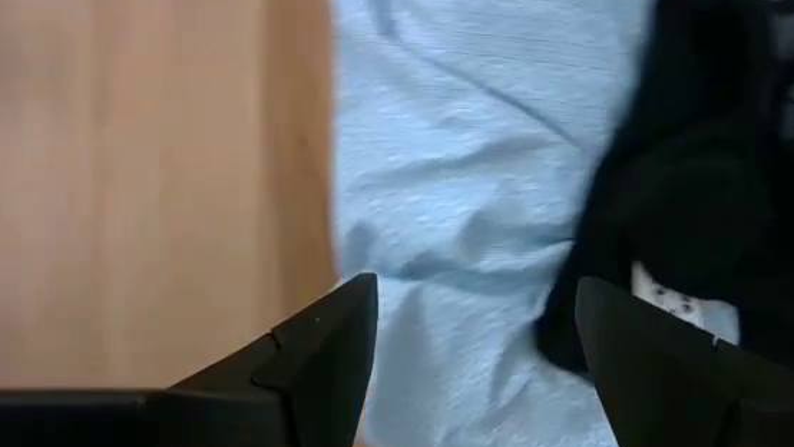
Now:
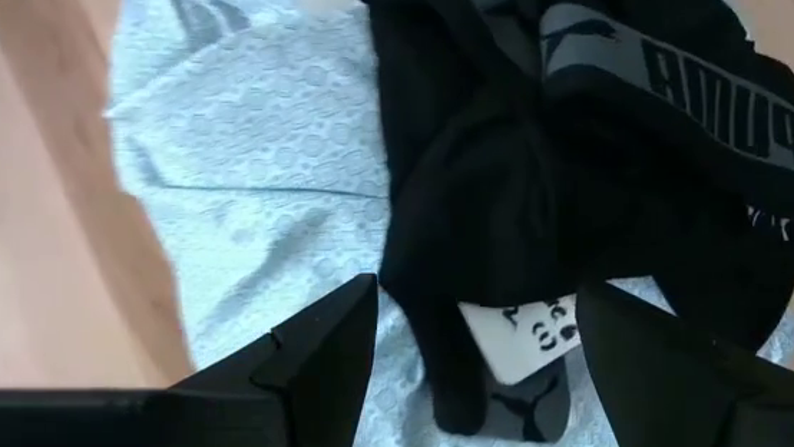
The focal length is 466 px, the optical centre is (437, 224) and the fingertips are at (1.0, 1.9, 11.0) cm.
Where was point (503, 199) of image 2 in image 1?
[709, 207]
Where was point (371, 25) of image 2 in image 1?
[656, 13]
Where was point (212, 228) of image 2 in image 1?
[425, 103]
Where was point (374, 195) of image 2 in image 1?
[587, 150]
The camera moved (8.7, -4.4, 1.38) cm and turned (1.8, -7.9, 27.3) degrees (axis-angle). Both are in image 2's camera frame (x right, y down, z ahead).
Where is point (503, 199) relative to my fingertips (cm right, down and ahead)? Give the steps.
Same point in image 1: (709, 207)
Lens distortion: small
Without the rotation = (709, 207) rotated by (-1.8, 7.9, -27.3) degrees = (759, 71)
Disparity in x = 759 − 503 = 256 px
Pixels from centre = 759 − 437 = 322 px
Depth = (focal length × move right − pixels from centre × move ahead) / disparity = (466 × 8.7 − 322 × 1.38) / 256 = (4054.2 − 444.36) / 256 = 3609.84 / 256 = 14.1 cm
Right of the camera = (x − centre x) × depth / focal length = (503 − 437) × 14.1 / 466 = 2.0 cm
Down from the camera = (y − centre y) × depth / focal length = (199 − 224) × 14.1 / 466 = -0.8 cm
Offset = (right, down, depth) − fingertips = (2.0, -0.8, 14.1) − (1.0, 1.9, 11.0) = (1.0, -2.7, 3.1) cm
Would the fingertips close on that exact spot? no
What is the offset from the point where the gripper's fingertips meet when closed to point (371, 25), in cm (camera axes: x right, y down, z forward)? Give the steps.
Same point in image 1: (656, 13)
Lens distortion: small
Without the rotation = (656, 13) rotated by (-1.8, 7.9, -27.3) degrees = (605, -77)
Disparity in x = 605 − 371 = 234 px
Pixels from centre = 605 − 437 = 168 px
Depth = (focal length × move right − pixels from centre × move ahead) / disparity = (466 × 8.7 − 168 × 1.38) / 234 = (4054.2 − 231.84) / 234 = 3822.36 / 234 = 16.3 cm
Right of the camera = (x − centre x) × depth / focal length = (371 − 437) × 16.3 / 466 = -2.3 cm
Down from the camera = (y − centre y) × depth / focal length = (25 − 224) × 16.3 / 466 = -7.0 cm
Offset = (right, down, depth) − fingertips = (-2.3, -7.0, 16.3) − (1.0, 1.9, 11.0) = (-3.3, -8.9, 5.3) cm
Would the fingertips close on that exact spot? no
